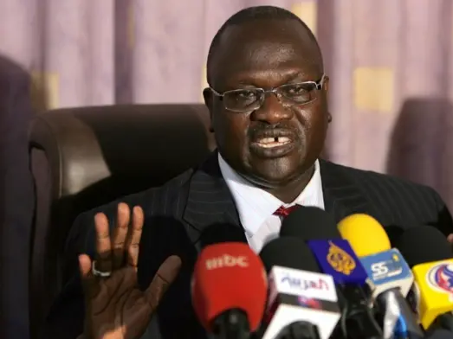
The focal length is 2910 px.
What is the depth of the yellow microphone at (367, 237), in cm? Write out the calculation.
Edge pixels: (353, 214), (373, 254)
Real size across the line of sight ≈ 4.3 cm
Size in pixels = √((373 - 353)² + (254 - 214)²) = 45 px
Distance = focal length × real size / size in pixels = 2910 × 4.3 / 45 = 278.1 cm
